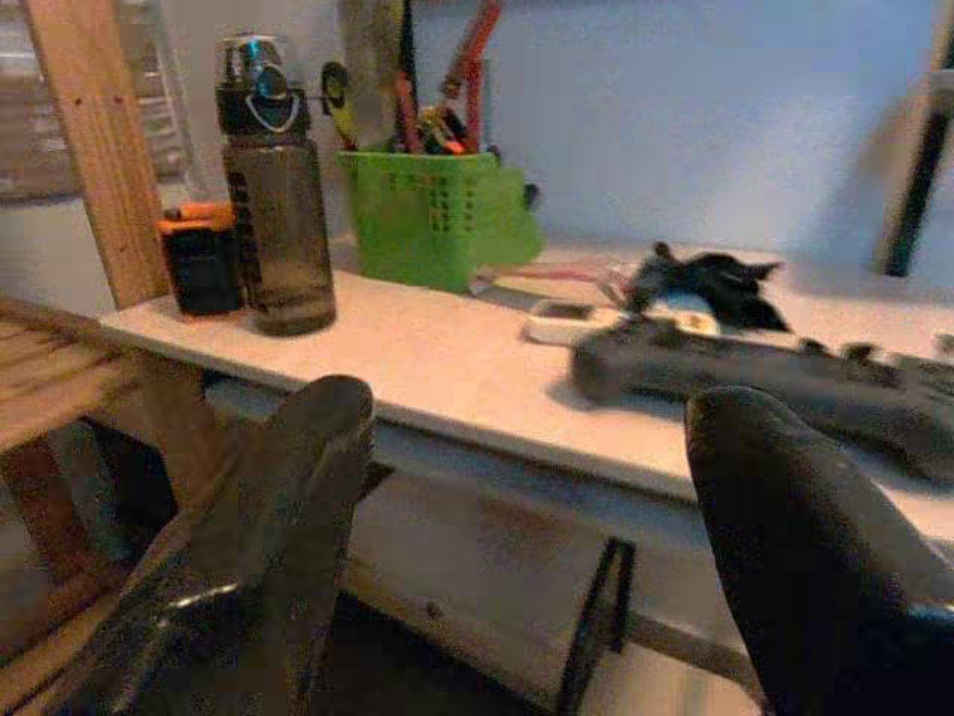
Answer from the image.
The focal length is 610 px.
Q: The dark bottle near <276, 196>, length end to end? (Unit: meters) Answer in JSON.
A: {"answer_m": 0.227}
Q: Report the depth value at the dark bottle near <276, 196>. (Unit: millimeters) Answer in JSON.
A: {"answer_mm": 467}
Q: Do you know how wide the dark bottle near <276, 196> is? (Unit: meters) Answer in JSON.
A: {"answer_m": 0.071}
